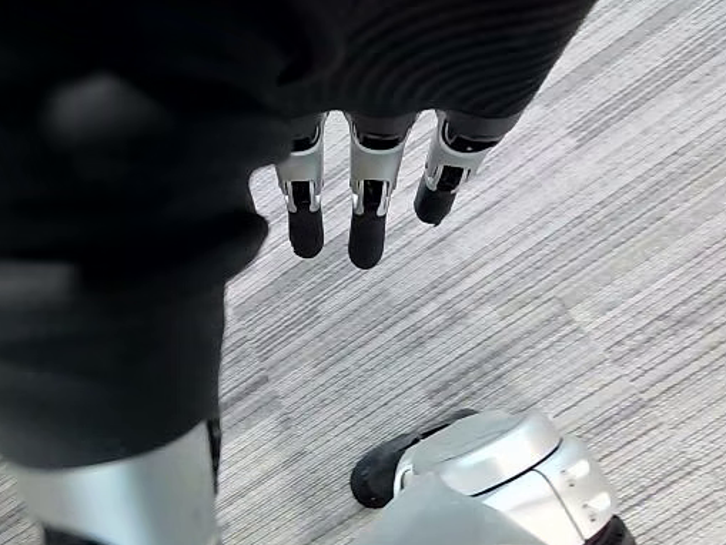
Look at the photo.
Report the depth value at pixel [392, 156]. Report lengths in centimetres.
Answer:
Pixel [392, 156] has a depth from the camera of 14.7 centimetres.
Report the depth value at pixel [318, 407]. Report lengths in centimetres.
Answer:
Pixel [318, 407] has a depth from the camera of 56.3 centimetres.
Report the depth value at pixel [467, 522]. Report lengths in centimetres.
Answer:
Pixel [467, 522] has a depth from the camera of 20.3 centimetres.
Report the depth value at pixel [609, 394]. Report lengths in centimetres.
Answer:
Pixel [609, 394] has a depth from the camera of 49.1 centimetres.
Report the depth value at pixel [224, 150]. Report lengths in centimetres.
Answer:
Pixel [224, 150] has a depth from the camera of 4.8 centimetres.
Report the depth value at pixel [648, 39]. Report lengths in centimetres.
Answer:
Pixel [648, 39] has a depth from the camera of 56.9 centimetres.
